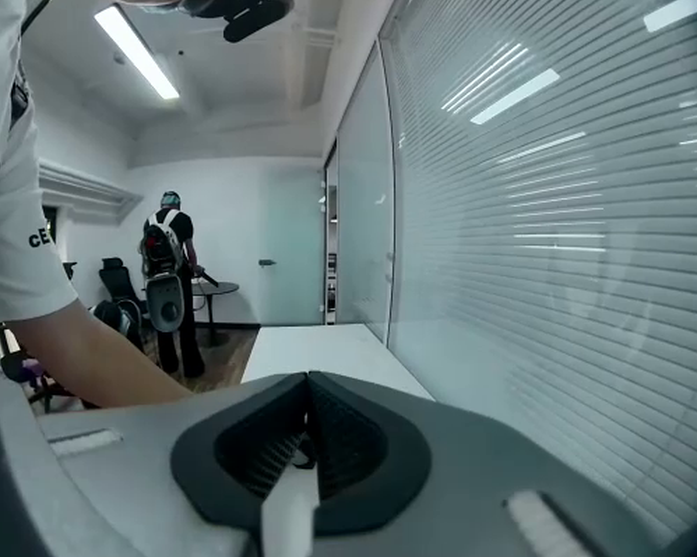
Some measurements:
[INFO] depth at the surface at [166, 143]: 1.95 meters
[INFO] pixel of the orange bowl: Not found
[INFO] the surface at [401, 265] to the surface at [294, 109] dist: 2.92 meters
[INFO] camera-to-person at [186, 229] distance: 1.25 meters
